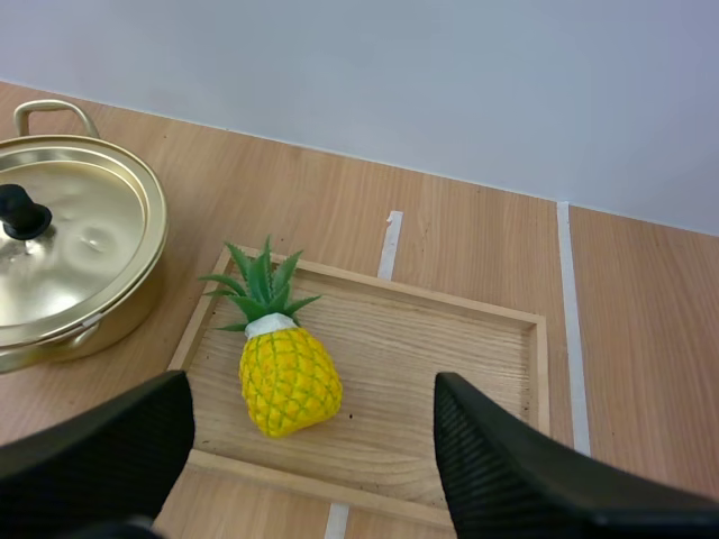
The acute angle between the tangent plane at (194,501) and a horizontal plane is 0 deg.
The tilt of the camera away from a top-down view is 32 deg.
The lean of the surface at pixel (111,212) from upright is 81 deg.
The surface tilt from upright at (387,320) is 89 deg.
